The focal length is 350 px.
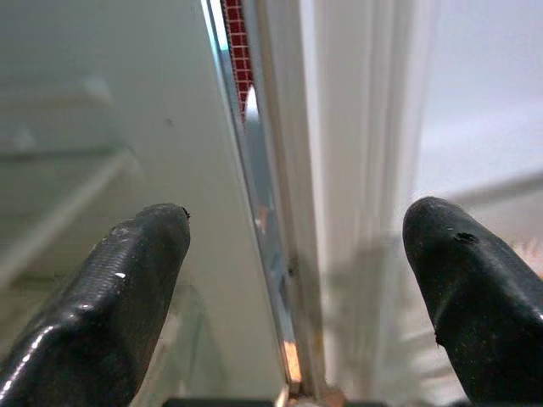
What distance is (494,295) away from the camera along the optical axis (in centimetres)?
6.2

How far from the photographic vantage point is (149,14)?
215 mm

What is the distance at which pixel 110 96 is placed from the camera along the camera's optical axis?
0.252 meters

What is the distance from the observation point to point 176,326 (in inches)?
13.49

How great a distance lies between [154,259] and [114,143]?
0.233 metres

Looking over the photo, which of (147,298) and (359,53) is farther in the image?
(359,53)

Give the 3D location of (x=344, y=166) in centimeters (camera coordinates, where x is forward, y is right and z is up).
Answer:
(25.6, 5.2, 2.7)

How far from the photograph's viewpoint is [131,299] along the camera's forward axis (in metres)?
0.065

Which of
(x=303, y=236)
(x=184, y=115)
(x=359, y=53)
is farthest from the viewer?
(x=303, y=236)

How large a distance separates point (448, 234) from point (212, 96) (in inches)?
8.33

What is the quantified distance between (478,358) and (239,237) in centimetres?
27.7

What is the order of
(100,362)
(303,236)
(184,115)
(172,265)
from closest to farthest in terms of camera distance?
(100,362), (172,265), (184,115), (303,236)

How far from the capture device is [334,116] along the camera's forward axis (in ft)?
0.771

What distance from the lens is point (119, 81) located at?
0.244m

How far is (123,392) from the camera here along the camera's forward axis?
2.65 inches

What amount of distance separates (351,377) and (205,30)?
388mm

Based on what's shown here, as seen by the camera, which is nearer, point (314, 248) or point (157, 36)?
point (157, 36)

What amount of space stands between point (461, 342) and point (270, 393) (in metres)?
0.504

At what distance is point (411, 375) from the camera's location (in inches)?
15.53

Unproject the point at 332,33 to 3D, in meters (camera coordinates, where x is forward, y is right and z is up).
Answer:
(0.205, 0.034, 0.102)

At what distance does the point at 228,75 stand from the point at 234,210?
12.1cm

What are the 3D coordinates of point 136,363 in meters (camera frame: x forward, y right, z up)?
(0.069, -0.028, -0.033)

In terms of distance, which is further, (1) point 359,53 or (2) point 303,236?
(2) point 303,236
